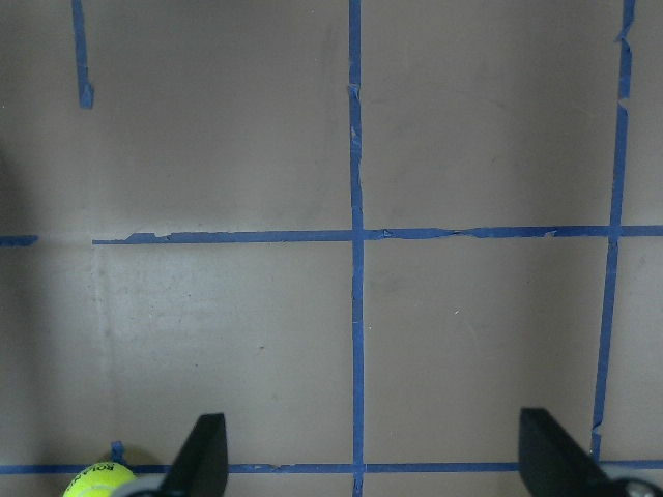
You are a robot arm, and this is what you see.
Seen from the camera, the spot at pixel [111, 243] lies at a depth of 452 mm.
The image puts the spot at pixel [237, 158] at a depth of 437 mm.
Taking depth into account, the spot at pixel [362, 37] and the spot at pixel [543, 207] are 224 mm apart.
Measured point to point, the spot at pixel [413, 146] and the spot at pixel [237, 158] are 161 mm apart.
In this image, the depth of the spot at pixel [413, 146] is roughly 434 mm.
From the viewpoint of this photo, the spot at pixel [403, 136] is 432 mm away.
Seen from the camera, the spot at pixel [362, 37] lies at a depth of 419 mm.
